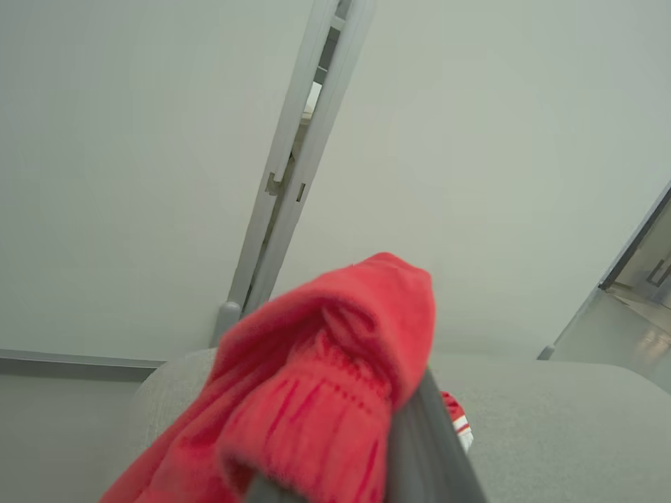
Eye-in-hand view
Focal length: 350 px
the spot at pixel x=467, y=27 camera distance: 56.2 centimetres
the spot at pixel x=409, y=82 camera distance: 58.1 centimetres
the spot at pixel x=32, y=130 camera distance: 48.2 centimetres
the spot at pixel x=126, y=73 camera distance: 48.5 centimetres
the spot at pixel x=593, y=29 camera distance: 61.1 centimetres
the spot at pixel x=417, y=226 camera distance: 70.5 centimetres
